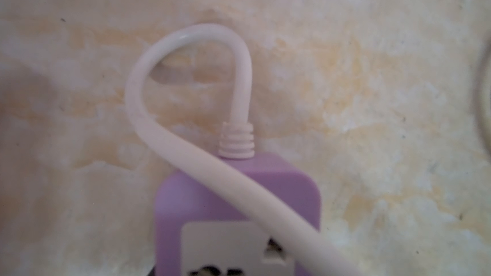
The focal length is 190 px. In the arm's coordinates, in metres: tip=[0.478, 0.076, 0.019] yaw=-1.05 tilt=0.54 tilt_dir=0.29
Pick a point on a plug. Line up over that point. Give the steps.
Plug: pixel (200, 241)
Where the gripper would land: (233, 253)
Offset right in the image ≈ -0.015 m
Offset up in the image ≈ 0.021 m
Image right, in the arm's axes = (cos(yaw), sin(yaw)) = (cos(-1.05), sin(-1.05)) = (0.498, -0.867)
Image up, in the arm's axes = (-sin(yaw), cos(yaw)) = (0.867, 0.498)
Move = offset right × image right + offset up × image up = -0.015 × (0.498, -0.867) + 0.021 × (0.867, 0.498) = (0.011, 0.023) m
Target = tip + move = (0.478, 0.076) + (0.011, 0.023) = (0.489, 0.099) m
Length of the move = √(0.011² + 0.023²) = 0.025 m
Lined up already (within 0.02 m)? 0.025 ≥ 0.02, so no
